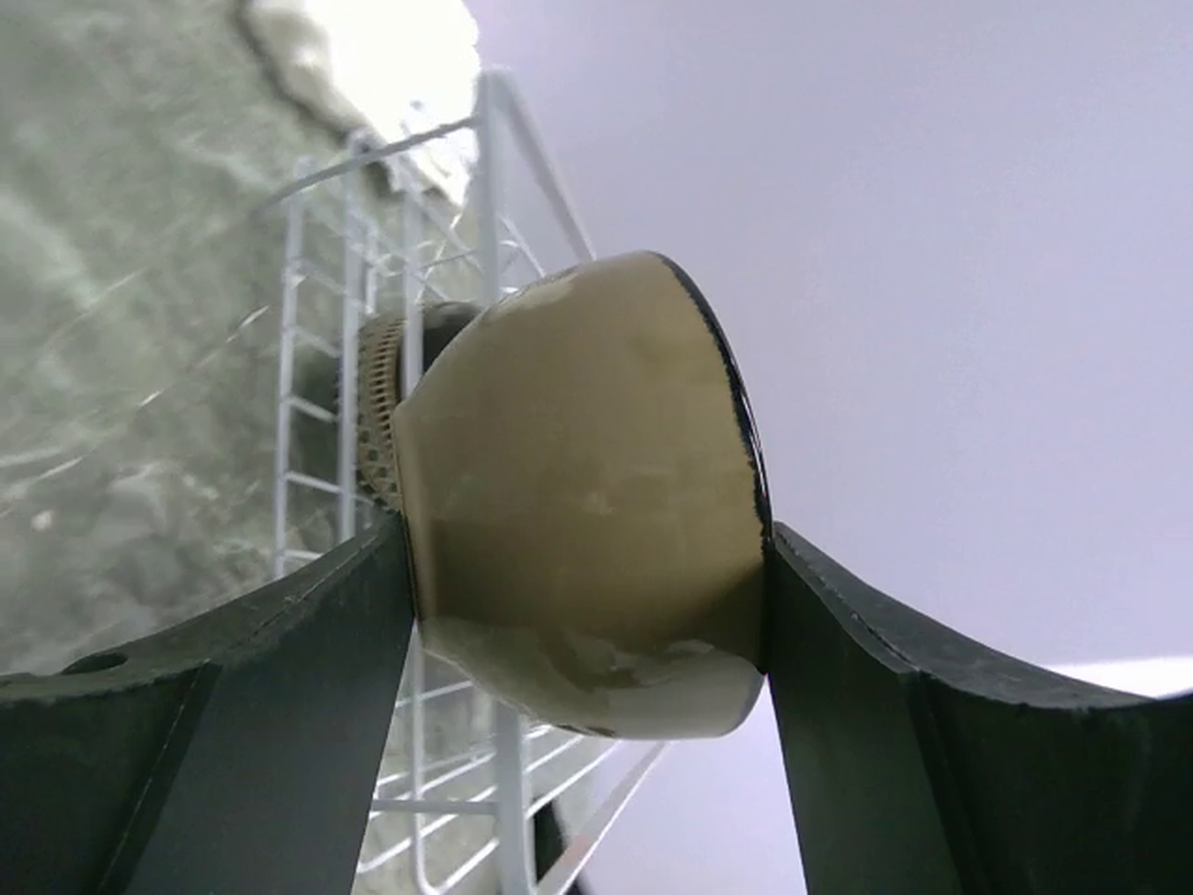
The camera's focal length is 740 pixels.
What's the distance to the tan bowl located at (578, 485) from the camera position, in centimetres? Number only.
12.9
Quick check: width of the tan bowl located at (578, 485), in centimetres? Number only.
7.0
